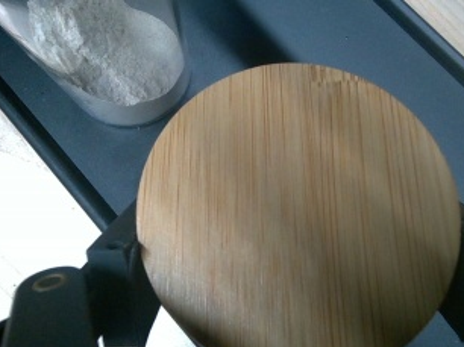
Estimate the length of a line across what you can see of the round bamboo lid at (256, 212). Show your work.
Physical span ≈ 5.9 cm
Edge pixels: (137, 212), (458, 212)
Apparent span = 458 − 137 = 321 px
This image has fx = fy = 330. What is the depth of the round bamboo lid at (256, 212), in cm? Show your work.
Depth = focal length × physical span / apparent span = 330 × 5.9 / 321 = 6.1 cm
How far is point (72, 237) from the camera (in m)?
0.165
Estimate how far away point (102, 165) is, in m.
0.159
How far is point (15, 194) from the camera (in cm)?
16.7
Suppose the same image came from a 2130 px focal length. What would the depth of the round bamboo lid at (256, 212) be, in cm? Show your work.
Depth = focal length × physical span / apparent span = 2130 × 5.9 / 321 = 39.1 cm
